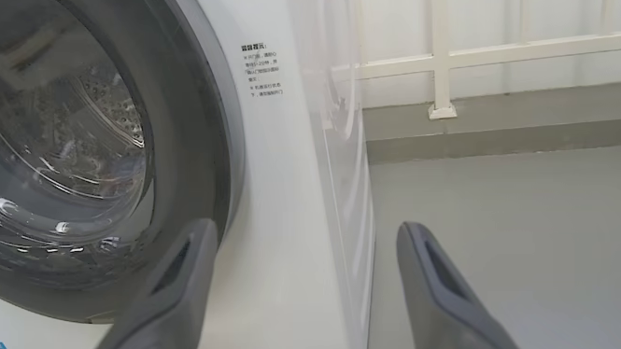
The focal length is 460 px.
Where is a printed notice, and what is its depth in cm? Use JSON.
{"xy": [261, 67], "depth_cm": 37.9}
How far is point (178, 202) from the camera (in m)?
0.399
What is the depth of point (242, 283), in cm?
48.8
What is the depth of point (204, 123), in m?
0.361
